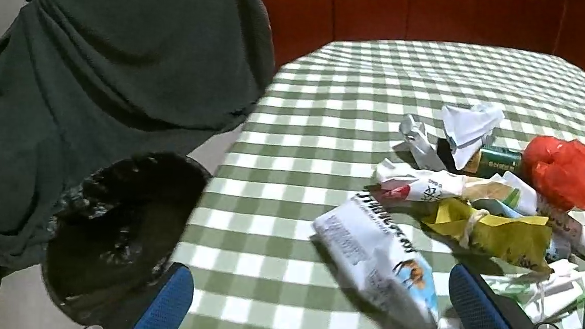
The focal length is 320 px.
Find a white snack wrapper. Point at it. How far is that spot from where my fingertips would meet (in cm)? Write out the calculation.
Where the fingertips would meet: at (321, 260), depth ≈ 13.1 cm
White snack wrapper: at (379, 262), depth ≈ 14.3 cm
Ahead = object depth − fingertip depth = 14.3 − 13.1 = 1.2 cm
Right of the fingertips ≈ 2.7 cm
Down from the fingertips ≈ 0.5 cm
Total distance = √(ahead² + right² + down²) = √(1.2² + 2.7² + 0.5²) = 3.0 cm
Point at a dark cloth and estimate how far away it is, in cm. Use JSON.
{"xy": [147, 52], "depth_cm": 105.3}
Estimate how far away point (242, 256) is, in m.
0.18
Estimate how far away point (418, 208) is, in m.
0.19
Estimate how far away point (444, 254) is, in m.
0.17
